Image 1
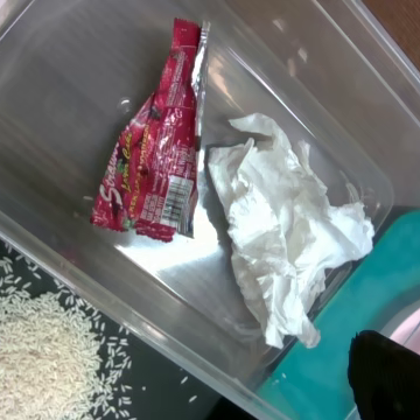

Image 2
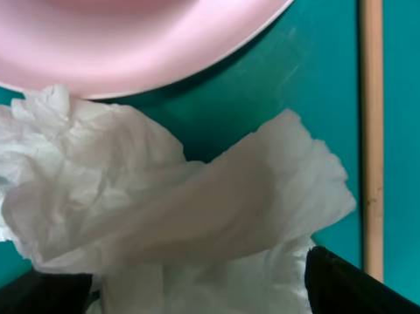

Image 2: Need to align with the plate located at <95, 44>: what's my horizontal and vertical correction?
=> Left: 3.9 centimeters, up: 6.4 centimeters
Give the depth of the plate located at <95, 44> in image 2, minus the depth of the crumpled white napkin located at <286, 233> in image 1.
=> -15.3 centimeters
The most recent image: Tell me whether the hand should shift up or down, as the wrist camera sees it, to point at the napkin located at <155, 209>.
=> Up
